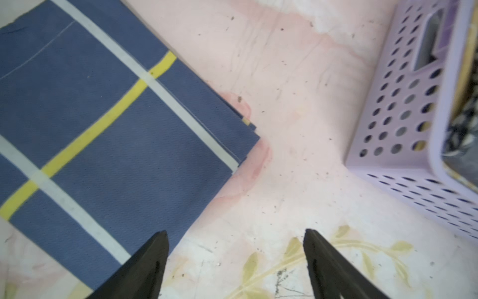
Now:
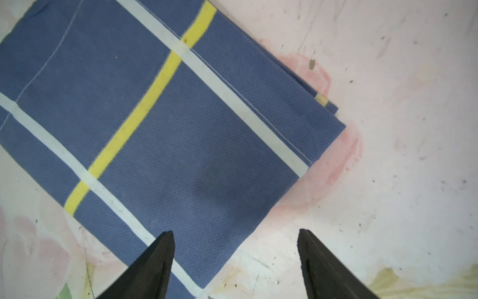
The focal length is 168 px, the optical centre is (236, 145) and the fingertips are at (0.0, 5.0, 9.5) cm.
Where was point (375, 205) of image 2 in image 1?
[282, 192]
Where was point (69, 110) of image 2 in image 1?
[29, 114]
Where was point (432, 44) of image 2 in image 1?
[302, 95]
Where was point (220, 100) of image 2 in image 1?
[177, 115]
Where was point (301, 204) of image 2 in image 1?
[236, 194]
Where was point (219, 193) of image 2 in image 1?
[172, 187]
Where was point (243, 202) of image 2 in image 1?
[192, 193]
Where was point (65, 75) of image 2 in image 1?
[31, 84]
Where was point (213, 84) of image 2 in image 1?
[171, 104]
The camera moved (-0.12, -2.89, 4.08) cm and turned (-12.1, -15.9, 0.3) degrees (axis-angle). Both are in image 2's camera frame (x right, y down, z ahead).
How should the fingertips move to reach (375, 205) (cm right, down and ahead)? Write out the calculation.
Same point in image 1: (282, 192)
Lens distortion: small
With the camera's turn undone = (282, 192) rotated by (12.1, 15.9, -0.3) degrees = (335, 158)
Parallax in y = 158 − 205 = -47 px
Pixels from centre = 158 − 145 = 13 px
Depth = (focal length × move down − pixels from centre × move ahead) / parallax = (168 × (-2.89) − 13 × 4.08) / (-47) = (-485.52 − 53.04) / (-47) = -538.56 / (-47) = 11.5 cm
Right of the camera ≈ 9.5 cm
Down from the camera ≈ 3.9 cm
Offset = (right, down, depth) − fingertips = (9.5, 3.9, 11.5) − (0.0, 5.0, 9.5) = (9.5, -1.1, 2.0) cm
Between the fingers? no
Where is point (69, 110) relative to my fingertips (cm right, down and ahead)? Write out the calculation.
Same point in image 1: (29, 114)
Lens distortion: small
With the camera's turn undone = (29, 114) rotated by (12.1, 15.9, -0.3) degrees = (111, 88)
Parallax in x = 111 − 69 = 42 px
Pixels from centre = 111 − 236 = -125 px
Depth = (focal length × move right − pixels from centre × move ahead) / parallax = (168 × (-0.12) − (-125) × 4.08) / 42 = (-20.16 − (-510)) / 42 = 489.84 / 42 = 11.7 cm
Right of the camera ≈ -11.7 cm
Down from the camera ≈ -2.3 cm
Offset = (right, down, depth) − fingertips = (-11.7, -2.3, 11.7) − (0.0, 5.0, 9.5) = (-11.7, -7.3, 2.2) cm
Between the fingers? no
